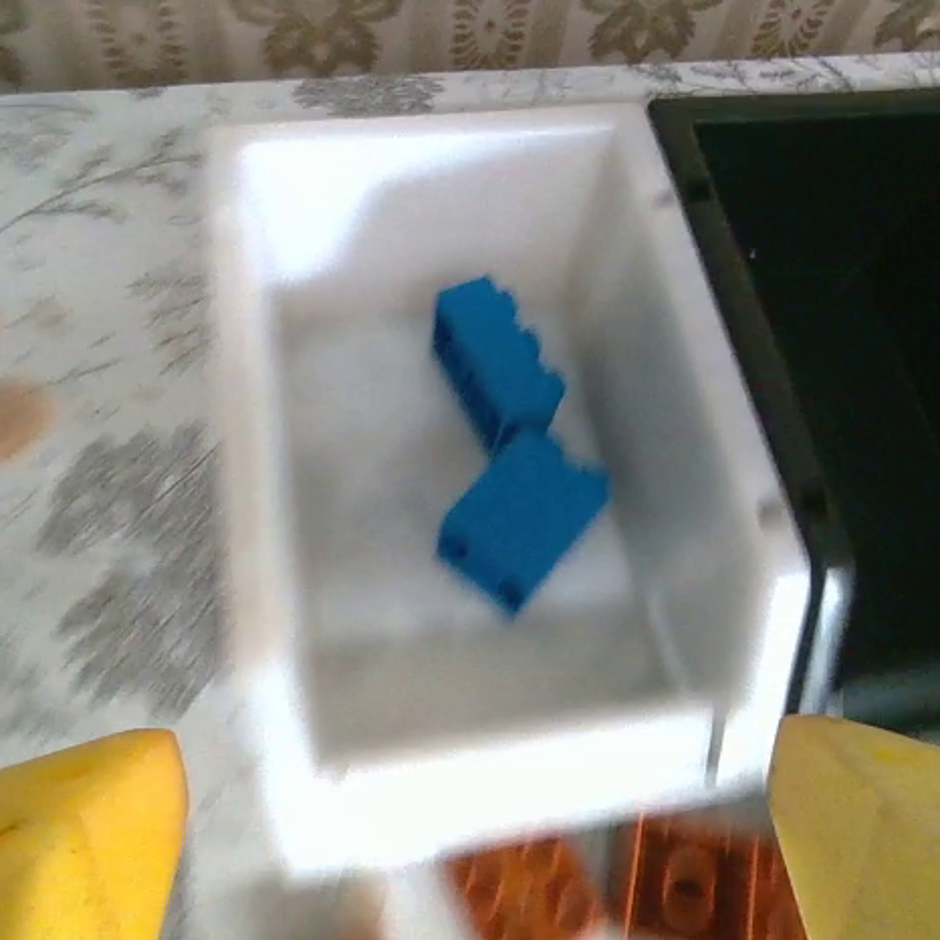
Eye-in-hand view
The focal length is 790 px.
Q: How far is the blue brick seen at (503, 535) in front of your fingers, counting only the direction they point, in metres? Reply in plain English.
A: That'd be 0.115 metres.
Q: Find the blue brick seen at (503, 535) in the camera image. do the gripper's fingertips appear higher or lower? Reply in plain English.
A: In the camera image, the gripper's fingertips appear lower than the blue brick seen at (503, 535).
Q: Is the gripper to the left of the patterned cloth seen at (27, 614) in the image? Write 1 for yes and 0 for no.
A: 0
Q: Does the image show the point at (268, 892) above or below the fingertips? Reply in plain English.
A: The point at (268, 892) appears below the fingertips in the image.
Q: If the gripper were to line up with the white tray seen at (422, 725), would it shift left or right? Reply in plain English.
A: Should be left.
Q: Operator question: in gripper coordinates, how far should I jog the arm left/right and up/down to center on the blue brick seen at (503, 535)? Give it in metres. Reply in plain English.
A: The sideways and vertical offset from the gripper's axis to the blue brick seen at (503, 535) is 0.009 metres to the right and 0.035 metres down.
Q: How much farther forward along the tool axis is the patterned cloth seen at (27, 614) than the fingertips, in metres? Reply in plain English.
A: 0.116 metres.
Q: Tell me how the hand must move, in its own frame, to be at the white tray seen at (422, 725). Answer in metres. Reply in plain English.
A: The TCP reaches the white tray seen at (422, 725) after a tool-frame translation of 0.014 metres to the left, 0.090 metres down and 0.101 metres forward.
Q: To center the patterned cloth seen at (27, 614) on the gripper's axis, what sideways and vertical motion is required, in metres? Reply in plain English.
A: Go 0.129 metres to the left and 0.063 metres down.
